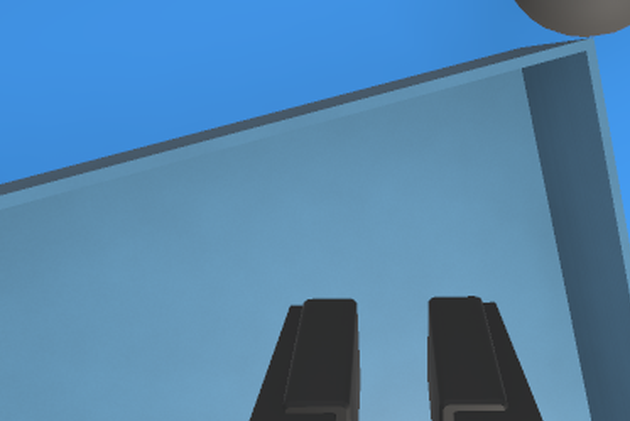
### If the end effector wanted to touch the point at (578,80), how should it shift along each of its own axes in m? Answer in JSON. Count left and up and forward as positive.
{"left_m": -0.059, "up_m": 0.015, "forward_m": 0.107}

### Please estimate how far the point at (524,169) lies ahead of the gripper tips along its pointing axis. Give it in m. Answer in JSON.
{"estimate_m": 0.129}

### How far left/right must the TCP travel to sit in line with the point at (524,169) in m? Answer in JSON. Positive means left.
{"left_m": -0.051}

